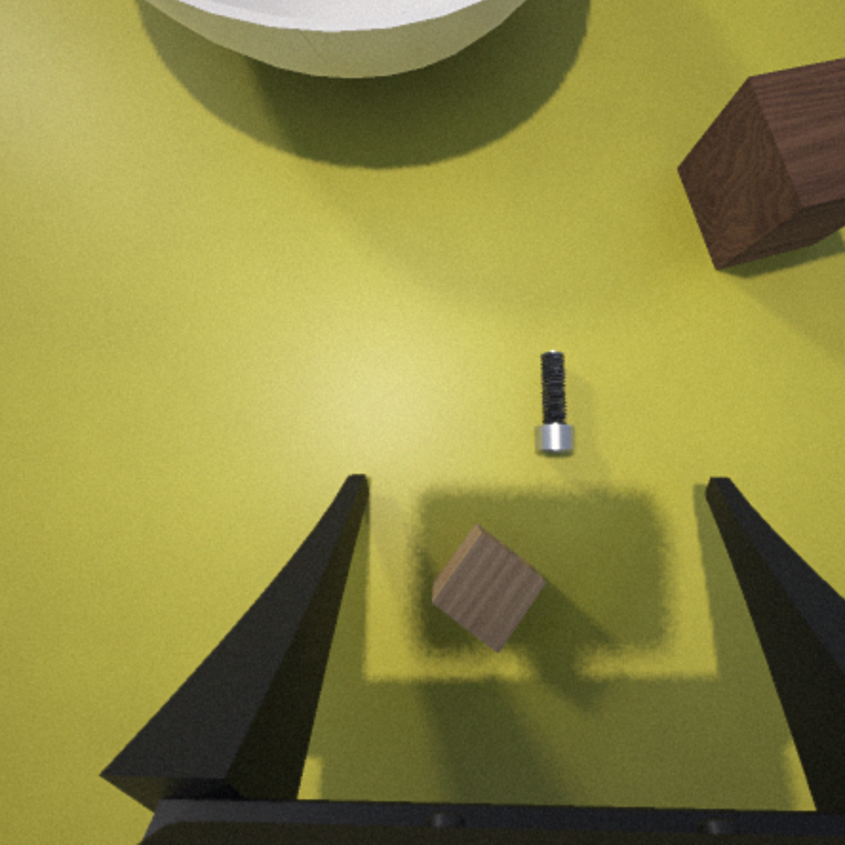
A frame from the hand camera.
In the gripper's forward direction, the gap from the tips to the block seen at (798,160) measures 4.5 cm.
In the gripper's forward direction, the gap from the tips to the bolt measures 1.6 cm.
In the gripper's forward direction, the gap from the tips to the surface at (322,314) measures 3.7 cm.
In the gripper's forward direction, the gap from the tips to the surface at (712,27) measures 13.5 cm.
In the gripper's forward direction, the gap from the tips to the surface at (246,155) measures 7.3 cm.
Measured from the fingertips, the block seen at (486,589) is 3.2 cm away.
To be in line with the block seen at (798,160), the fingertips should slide 6.9 cm to the right.
